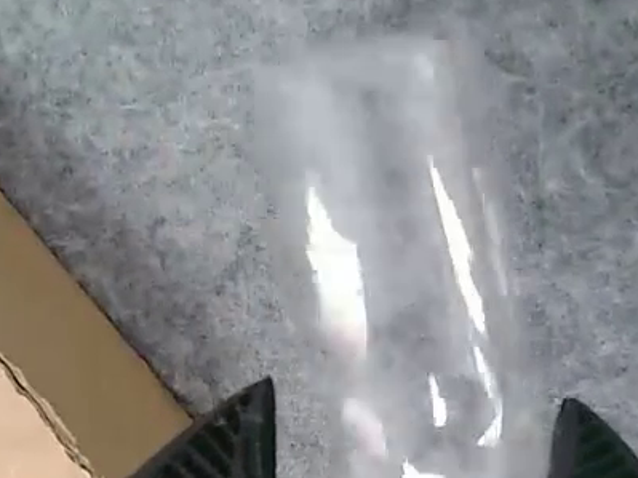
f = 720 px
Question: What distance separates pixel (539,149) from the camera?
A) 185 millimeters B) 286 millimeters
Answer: A)

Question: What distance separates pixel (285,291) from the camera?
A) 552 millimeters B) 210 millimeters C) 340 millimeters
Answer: B)

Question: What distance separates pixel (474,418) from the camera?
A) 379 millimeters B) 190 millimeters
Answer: B)

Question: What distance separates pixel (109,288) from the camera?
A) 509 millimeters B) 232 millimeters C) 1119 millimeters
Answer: B)

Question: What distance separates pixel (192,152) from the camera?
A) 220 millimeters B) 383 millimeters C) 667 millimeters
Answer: A)

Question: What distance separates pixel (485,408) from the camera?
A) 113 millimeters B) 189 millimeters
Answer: B)

